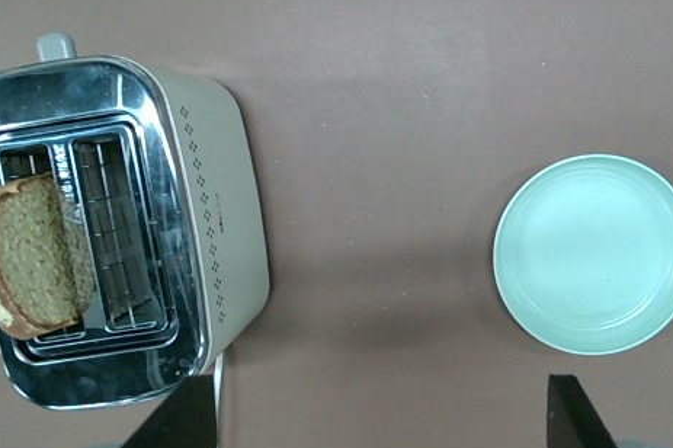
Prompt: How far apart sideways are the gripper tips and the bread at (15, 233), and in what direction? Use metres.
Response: left by 0.251m

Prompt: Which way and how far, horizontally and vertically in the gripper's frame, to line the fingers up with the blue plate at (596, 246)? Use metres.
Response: right by 0.188m, then down by 0.046m

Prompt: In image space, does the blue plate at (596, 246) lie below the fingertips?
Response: no

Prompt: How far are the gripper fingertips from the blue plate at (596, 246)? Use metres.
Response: 0.442m

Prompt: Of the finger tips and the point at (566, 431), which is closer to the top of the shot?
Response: the finger tips

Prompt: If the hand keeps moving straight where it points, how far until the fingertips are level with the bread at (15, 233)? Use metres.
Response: 0.198m

